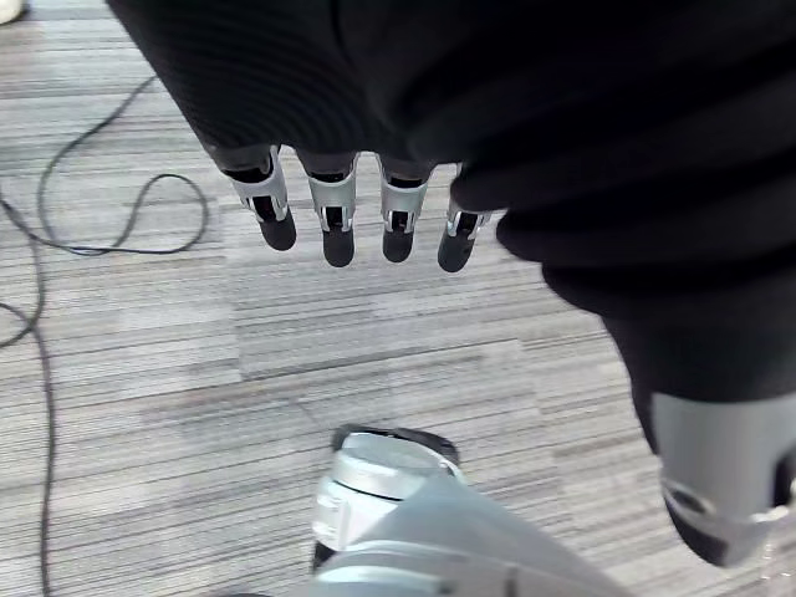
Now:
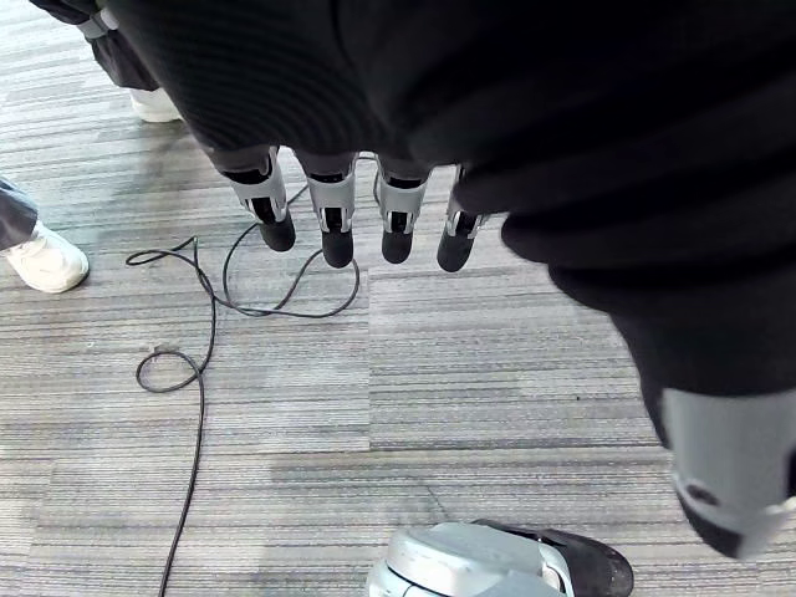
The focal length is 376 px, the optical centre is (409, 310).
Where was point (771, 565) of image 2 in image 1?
[551, 419]
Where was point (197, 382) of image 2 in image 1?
[32, 334]
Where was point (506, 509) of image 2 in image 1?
[367, 411]
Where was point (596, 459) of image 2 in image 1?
[433, 361]
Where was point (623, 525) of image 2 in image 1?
[453, 408]
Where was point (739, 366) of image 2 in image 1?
on the gripper
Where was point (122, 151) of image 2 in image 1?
out of view
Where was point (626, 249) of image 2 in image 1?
on the gripper
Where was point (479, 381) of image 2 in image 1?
[341, 308]
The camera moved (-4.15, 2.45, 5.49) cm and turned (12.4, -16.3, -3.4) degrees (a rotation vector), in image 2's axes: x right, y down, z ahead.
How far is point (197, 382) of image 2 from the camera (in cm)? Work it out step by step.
In image 1: (32, 334)
Lens distortion: small
Without the rotation = (32, 334) rotated by (-12.4, 16.3, 3.4) degrees = (193, 389)
Disparity in y = 389 - 382 = 7 px, too small to triangulate
Depth ≈ 59.6 cm
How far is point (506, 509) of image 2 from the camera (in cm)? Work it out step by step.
In image 1: (367, 411)
Lens distortion: small
Without the rotation = (367, 411) rotated by (-12.4, 16.3, 3.4) degrees = (467, 507)
Disparity in x = 467 - 506 = -39 px
Pixels from centre = 467 - 409 = 58 px
Depth = (focal length · move right - pixels from centre · move ahead) / disparity = (376 · (-4.15) - 58 · 5.49) / (-39) = (-1560.4 - 318.42) / (-39) = -1878.82 / (-39) = 48.2 cm
